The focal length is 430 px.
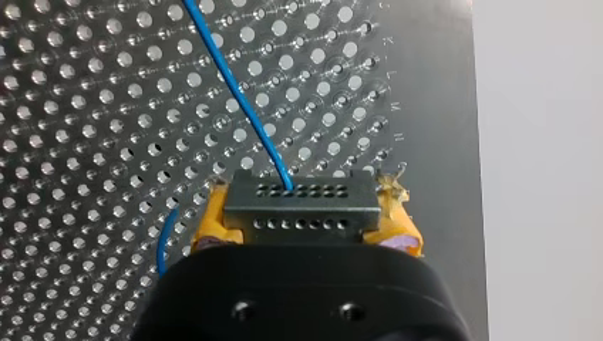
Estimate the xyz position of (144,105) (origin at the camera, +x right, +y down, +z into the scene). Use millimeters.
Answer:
(-106, -51, 287)

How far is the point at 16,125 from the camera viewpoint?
0.288 meters

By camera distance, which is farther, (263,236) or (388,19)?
(388,19)

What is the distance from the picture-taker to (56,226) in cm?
31.8

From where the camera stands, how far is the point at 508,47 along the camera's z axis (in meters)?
0.293

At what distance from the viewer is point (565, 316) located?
36.7 cm

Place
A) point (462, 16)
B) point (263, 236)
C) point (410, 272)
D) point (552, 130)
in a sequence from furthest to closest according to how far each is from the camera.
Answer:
point (552, 130) > point (462, 16) > point (263, 236) > point (410, 272)

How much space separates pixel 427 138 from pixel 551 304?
19.1cm

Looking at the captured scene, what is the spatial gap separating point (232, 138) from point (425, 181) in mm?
144

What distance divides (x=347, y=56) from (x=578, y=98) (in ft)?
0.552

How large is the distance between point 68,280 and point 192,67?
0.197 meters

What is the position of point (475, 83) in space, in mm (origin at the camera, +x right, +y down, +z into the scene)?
(117, -67, 291)

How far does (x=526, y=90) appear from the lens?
302 mm

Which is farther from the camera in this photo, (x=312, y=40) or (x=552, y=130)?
(x=552, y=130)

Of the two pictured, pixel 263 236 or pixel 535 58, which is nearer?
pixel 263 236

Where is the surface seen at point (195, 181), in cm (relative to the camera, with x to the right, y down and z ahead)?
(-7.9, -0.1, 31.3)

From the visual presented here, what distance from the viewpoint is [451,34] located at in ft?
0.919

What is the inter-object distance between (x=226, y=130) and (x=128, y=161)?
0.072 m

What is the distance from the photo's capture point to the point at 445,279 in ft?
1.124

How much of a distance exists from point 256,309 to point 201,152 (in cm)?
24.3

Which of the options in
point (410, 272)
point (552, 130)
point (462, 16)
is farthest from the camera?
point (552, 130)

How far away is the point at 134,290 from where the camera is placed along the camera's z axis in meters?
0.342

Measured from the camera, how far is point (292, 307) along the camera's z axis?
0.252 feet
